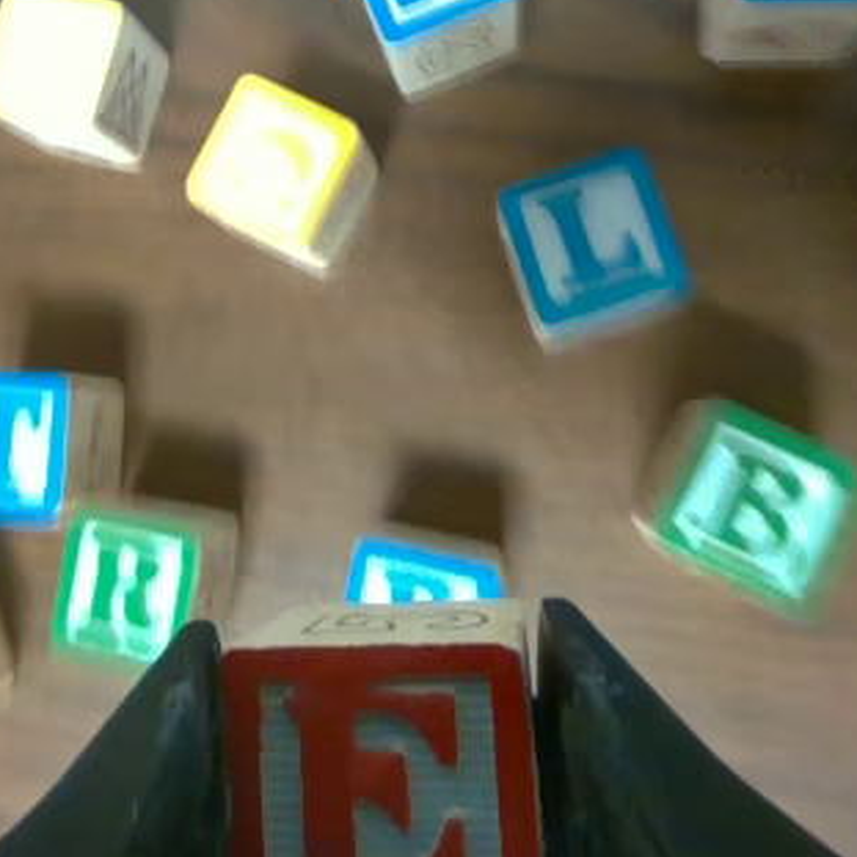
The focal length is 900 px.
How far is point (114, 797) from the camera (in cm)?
6.2
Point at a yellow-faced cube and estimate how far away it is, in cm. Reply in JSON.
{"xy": [285, 174], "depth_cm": 19.0}
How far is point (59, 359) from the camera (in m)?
0.23
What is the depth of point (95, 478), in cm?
20.6
